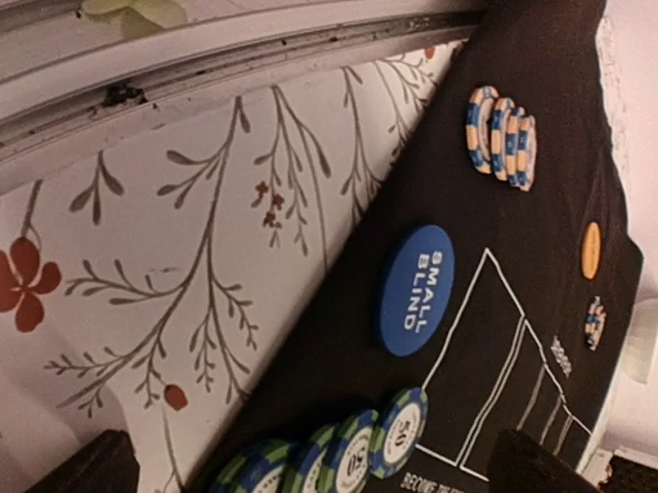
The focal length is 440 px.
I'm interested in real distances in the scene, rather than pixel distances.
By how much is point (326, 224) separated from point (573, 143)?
0.243 meters

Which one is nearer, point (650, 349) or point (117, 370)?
point (117, 370)

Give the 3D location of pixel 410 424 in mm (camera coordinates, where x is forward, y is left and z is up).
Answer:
(166, -33, -72)

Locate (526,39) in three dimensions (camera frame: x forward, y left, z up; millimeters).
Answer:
(204, -108, 111)

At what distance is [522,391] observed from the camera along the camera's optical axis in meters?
0.261

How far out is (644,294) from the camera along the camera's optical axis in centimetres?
52.1

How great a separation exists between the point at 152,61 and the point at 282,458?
11.6 cm

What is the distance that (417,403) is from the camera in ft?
0.550

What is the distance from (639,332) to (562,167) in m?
0.357

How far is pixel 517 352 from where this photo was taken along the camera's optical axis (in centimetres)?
24.2

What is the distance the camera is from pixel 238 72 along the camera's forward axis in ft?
0.371

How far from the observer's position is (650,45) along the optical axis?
0.383 meters

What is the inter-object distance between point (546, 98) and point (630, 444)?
739mm

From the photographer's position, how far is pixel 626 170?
45.4cm

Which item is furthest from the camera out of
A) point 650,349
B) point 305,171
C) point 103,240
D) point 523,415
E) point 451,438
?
point 650,349

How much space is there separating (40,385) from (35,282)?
0.078 feet

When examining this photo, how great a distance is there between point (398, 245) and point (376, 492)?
106mm

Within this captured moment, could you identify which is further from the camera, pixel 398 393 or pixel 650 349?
pixel 650 349

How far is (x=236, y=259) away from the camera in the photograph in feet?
0.365

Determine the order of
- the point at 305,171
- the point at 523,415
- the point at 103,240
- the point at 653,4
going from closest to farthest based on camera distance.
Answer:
the point at 103,240 < the point at 305,171 < the point at 523,415 < the point at 653,4

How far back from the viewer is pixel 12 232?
74 millimetres

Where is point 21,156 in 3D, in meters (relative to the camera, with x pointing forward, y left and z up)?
(0.079, 0.067, 0.020)

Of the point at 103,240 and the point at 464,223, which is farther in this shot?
the point at 464,223
